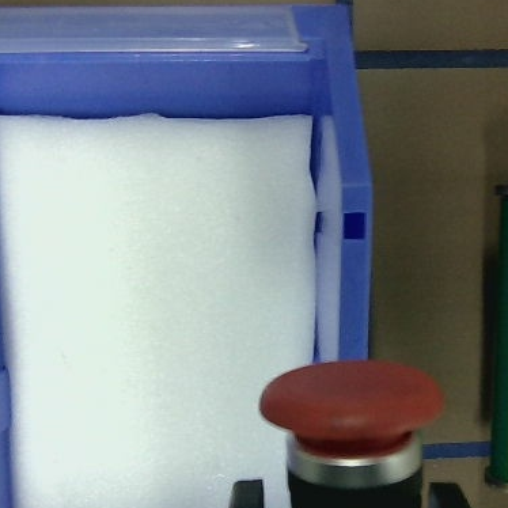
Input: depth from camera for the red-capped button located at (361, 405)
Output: It's about 12.3 cm away.
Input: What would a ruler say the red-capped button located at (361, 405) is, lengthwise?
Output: Probably 3.7 cm.
